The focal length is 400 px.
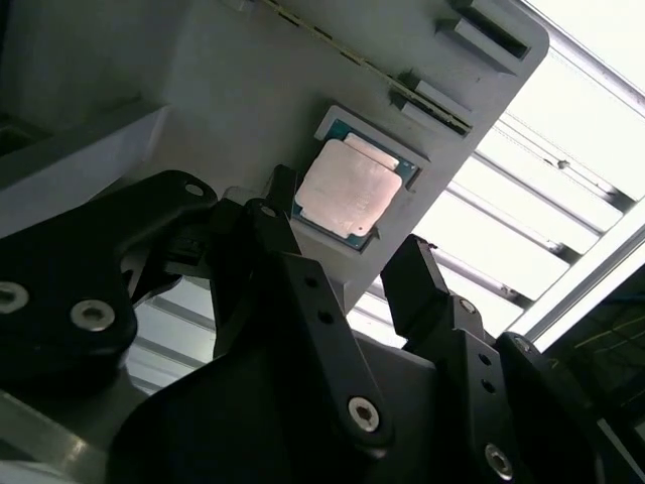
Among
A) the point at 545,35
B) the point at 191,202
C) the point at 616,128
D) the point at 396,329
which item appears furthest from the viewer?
the point at 616,128

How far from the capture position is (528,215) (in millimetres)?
225

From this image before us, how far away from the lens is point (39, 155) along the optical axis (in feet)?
0.380

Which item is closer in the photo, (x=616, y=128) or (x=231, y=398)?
(x=231, y=398)

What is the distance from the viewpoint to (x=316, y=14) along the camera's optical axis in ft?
0.565

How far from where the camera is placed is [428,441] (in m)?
0.071

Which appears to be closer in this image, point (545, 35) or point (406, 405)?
point (406, 405)

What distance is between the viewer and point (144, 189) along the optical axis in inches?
3.82

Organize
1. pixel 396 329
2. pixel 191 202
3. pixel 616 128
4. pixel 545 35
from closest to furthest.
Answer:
pixel 191 202 < pixel 396 329 < pixel 545 35 < pixel 616 128

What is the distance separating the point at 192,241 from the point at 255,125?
4.26 inches

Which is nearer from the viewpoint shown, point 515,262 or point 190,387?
point 190,387

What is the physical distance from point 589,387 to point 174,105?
1515 millimetres

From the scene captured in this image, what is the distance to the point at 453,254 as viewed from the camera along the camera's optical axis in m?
0.237

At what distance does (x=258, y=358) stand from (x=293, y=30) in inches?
6.04

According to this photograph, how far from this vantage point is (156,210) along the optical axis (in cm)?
9.2

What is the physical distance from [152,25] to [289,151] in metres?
0.082

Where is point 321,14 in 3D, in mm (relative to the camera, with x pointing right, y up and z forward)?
(0, 98, 172)

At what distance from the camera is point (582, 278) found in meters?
0.244

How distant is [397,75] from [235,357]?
15.6cm

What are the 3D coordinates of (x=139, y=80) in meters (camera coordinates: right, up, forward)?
(-0.085, 0.075, 0.186)

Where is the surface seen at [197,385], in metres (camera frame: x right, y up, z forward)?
(-0.020, -0.023, 0.063)

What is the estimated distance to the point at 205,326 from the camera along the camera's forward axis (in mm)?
267

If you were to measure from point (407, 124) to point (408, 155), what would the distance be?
0.66 inches
